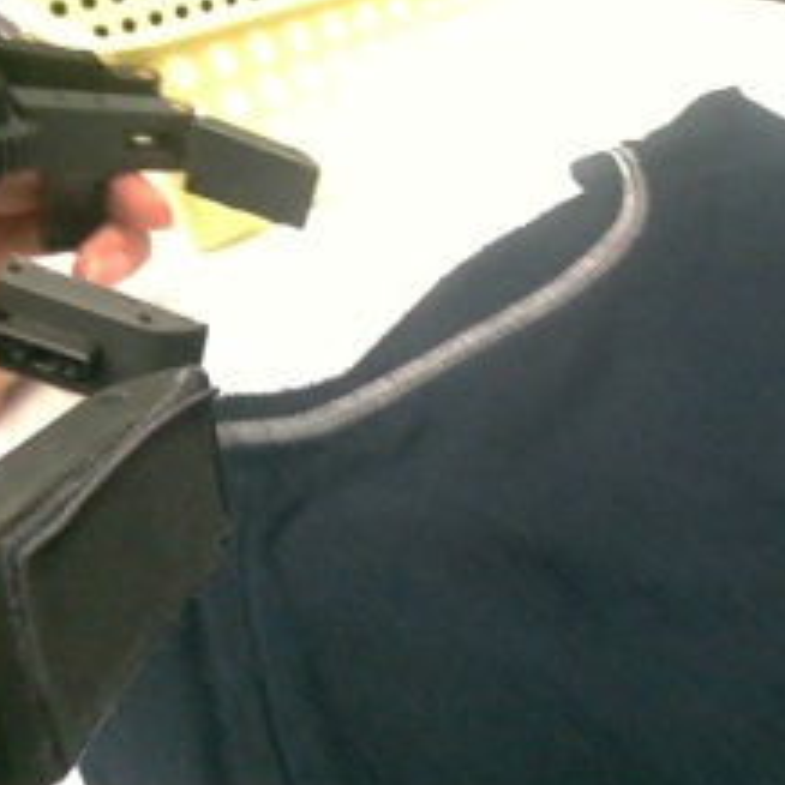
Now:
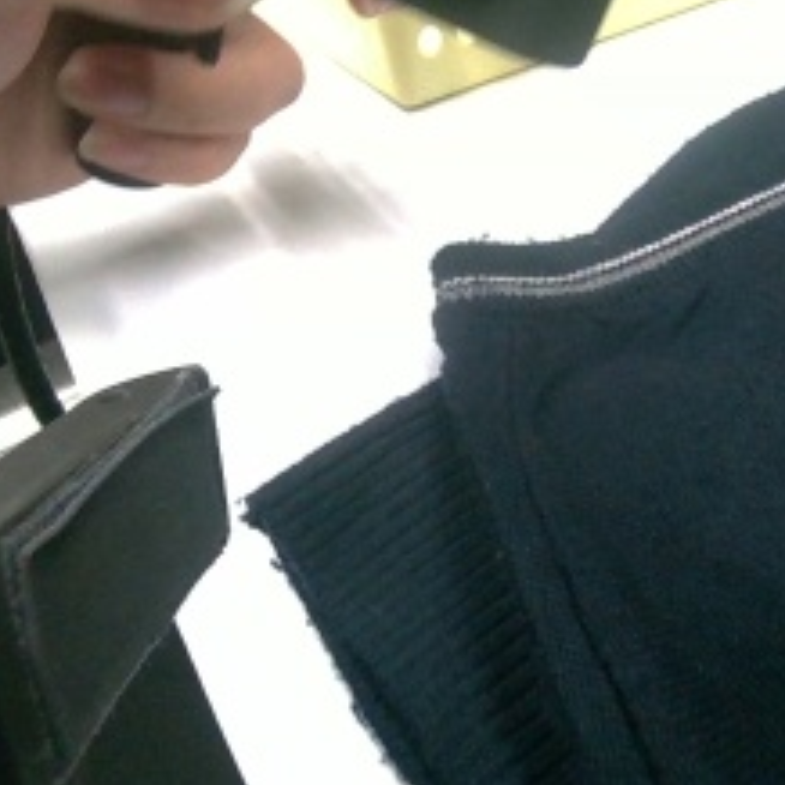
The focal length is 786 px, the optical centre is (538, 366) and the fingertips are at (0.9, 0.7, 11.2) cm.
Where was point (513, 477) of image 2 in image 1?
[235, 606]
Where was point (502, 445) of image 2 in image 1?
[230, 578]
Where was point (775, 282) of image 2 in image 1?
[482, 406]
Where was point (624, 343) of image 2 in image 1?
[348, 474]
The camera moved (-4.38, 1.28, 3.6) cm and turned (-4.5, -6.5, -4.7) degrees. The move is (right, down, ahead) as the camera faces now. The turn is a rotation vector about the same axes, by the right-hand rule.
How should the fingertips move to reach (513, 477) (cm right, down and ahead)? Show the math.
In image 1: (235, 606)
Lens distortion: small
Corrected for the turn = (235, 606) rotated by (4.5, 6.5, 4.7) degrees = (323, 512)
Disparity in x = 323 - 513 = -190 px
Pixels from centre = 323 - 538 = -215 px
Depth = (focal length × move right - pixels from centre × move ahead) / disparity = (786 × (-4.38) - (-215) × 3.6) / (-190) = (-3442.68 - (-774)) / (-190) = -2668.68 / (-190) = 14.0 cm
Right of the camera = (x - centre x) × depth / focal length = (513 - 538) × 14.0 / 786 = -0.4 cm
Down from the camera = (y - centre y) × depth / focal length = (477 - 366) × 14.0 / 786 = 2.0 cm
From the fingertips = (right, down, depth) - fingertips = (-0.4, 2.0, 14.0) - (0.9, 0.7, 11.2) = (-1.3, 1.3, 2.8) cm
Would the fingertips close on that exact spot? no
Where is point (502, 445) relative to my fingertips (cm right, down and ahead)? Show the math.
In image 1: (230, 578)
Lens distortion: small
Corrected for the turn = (230, 578) rotated by (4.5, 6.5, 4.7) degrees = (320, 486)
Disparity in x = 320 - 502 = -182 px
Pixels from centre = 320 - 538 = -218 px
Depth = (focal length × move right - pixels from centre × move ahead) / disparity = (786 × (-4.38) - (-218) × 3.6) / (-182) = (-3442.68 - (-784.8)) / (-182) = -2657.88 / (-182) = 14.6 cm
Right of the camera = (x - centre x) × depth / focal length = (502 - 538) × 14.6 / 786 = -0.7 cm
Down from the camera = (y - centre y) × depth / focal length = (445 - 366) × 14.6 / 786 = 1.5 cm
From the fingertips = (right, down, depth) - fingertips = (-0.7, 1.5, 14.6) - (0.9, 0.7, 11.2) = (-1.6, 0.8, 3.4) cm
Would the fingertips close on that exact spot? no
